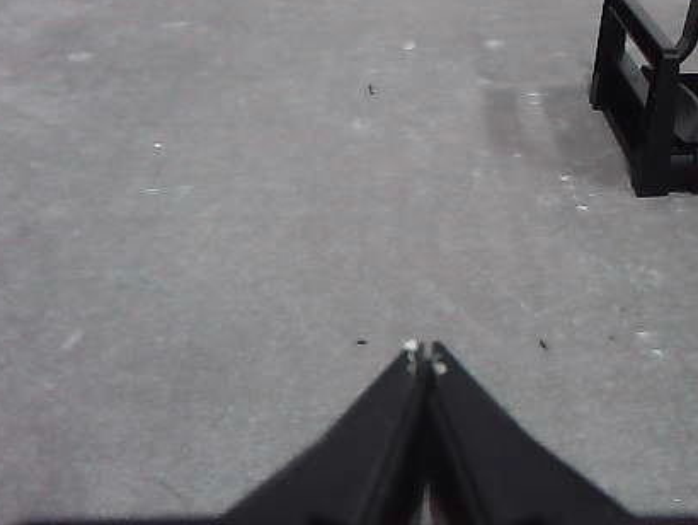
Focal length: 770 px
Q1. Determine whether point (514,353) or point (324,474) is closer to the camera.
(a) point (324,474)
(b) point (514,353)
A1. a

Q2. the depth at point (482,507)?
(a) 0.21 metres
(b) 0.13 metres
(c) 0.05 metres
(d) 0.08 metres
A2. d

Q3. Tell me if point (554,369) is beyond 0.6 metres from the camera.
(a) Yes
(b) No
A3. b

Q4. Tell me: point (147,2) or point (0,348), which is nearer the camera?
(a) point (0,348)
(b) point (147,2)
A4. a

Q5. From this vantage point, how far off is point (274,258)?
(a) 1.34 metres
(b) 0.36 metres
(c) 0.69 metres
(d) 2.58 metres
A5. b

Q6. Report the point-to-point distance between point (0,348) and point (514,353).
(a) 0.28 metres
(b) 0.10 metres
(c) 0.20 metres
(d) 0.14 metres
A6. c

